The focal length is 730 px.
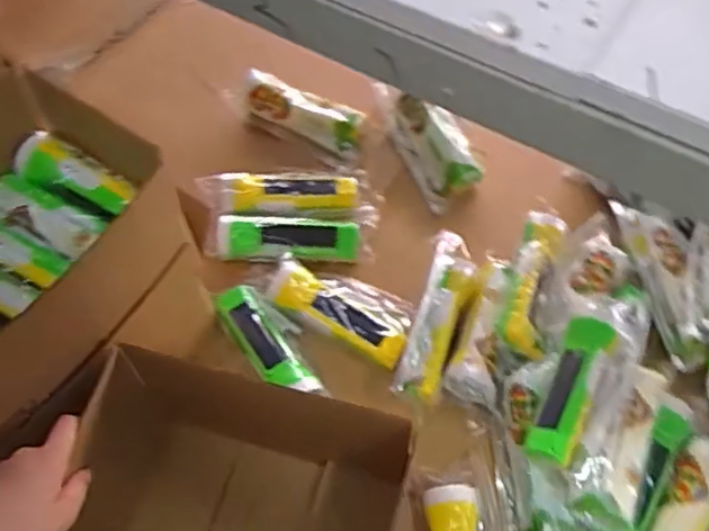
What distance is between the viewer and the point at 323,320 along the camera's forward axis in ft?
2.63

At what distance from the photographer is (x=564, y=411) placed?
70.0 cm

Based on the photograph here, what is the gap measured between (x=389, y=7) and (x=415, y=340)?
0.46 m

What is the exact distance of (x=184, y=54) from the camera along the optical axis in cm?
102.6

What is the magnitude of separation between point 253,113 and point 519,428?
1.752 feet

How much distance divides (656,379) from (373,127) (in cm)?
49.5

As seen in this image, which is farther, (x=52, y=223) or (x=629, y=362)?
(x=629, y=362)

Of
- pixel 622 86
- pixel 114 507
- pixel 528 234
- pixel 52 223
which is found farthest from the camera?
pixel 528 234

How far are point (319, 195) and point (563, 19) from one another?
552mm

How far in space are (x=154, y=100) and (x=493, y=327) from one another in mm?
585

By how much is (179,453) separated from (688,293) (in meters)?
0.57

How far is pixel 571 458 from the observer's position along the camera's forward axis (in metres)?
0.68

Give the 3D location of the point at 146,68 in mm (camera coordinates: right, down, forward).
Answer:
(-303, -288, 1058)

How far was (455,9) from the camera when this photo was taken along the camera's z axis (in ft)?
1.20

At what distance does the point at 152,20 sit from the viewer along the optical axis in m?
1.06

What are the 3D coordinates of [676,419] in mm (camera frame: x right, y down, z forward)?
(330, 157, 741)

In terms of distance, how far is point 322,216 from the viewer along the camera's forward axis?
88.1cm

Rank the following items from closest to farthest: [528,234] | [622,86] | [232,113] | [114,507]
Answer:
[622,86], [114,507], [528,234], [232,113]

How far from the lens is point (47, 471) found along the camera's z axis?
536 millimetres

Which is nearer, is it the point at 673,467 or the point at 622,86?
the point at 622,86

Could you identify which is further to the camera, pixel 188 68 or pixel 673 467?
pixel 188 68

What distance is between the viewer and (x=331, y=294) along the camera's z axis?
2.641 feet

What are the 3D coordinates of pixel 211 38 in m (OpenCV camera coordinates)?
(-0.201, -0.318, 1.018)
